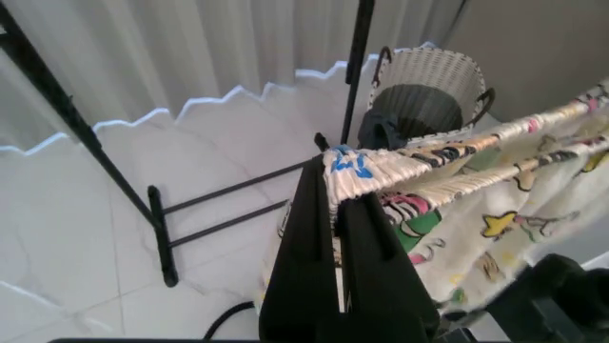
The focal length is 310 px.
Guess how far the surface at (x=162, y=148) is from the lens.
1.330 m.
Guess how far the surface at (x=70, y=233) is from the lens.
1.075 m.
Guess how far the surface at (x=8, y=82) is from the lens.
1.089 m.
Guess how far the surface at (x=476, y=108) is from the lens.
0.861 m.
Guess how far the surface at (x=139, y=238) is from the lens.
1.076 m.
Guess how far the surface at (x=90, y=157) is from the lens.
1.279 m.
